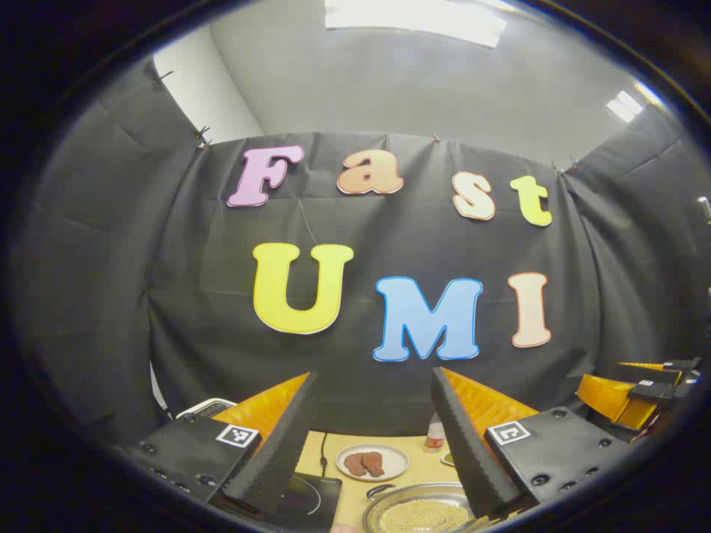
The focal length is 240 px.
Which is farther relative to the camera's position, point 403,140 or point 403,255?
point 403,140

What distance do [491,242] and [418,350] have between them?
19.09 inches

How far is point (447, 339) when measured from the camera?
0.677 meters

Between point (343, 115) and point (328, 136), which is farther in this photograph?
point (343, 115)

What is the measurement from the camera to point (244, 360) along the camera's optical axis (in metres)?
0.688

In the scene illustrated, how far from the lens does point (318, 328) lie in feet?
2.295

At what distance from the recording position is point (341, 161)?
2.745 feet

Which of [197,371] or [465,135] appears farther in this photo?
[465,135]

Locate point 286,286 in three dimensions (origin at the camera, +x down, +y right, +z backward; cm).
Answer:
(7.3, -22.1, -73.1)

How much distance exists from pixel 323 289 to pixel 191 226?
2.068ft

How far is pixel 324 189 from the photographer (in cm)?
80.1

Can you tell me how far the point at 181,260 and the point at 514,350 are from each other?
50.58 inches

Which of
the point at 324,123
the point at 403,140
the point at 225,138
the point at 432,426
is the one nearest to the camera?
the point at 432,426

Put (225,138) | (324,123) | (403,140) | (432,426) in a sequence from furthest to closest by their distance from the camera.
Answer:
(324,123) > (225,138) > (403,140) > (432,426)

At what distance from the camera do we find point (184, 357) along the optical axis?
69.2 cm

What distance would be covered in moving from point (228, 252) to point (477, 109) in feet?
8.369

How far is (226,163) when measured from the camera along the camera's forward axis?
866 mm

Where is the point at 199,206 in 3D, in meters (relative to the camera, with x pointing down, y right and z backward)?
(-0.285, -0.658, -0.809)

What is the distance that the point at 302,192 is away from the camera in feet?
2.630

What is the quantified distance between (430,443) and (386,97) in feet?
9.512

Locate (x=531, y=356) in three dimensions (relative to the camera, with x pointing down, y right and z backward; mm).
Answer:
(363, 614, -608)

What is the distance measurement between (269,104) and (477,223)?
9.522 ft

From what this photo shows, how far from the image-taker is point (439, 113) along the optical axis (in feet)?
6.084
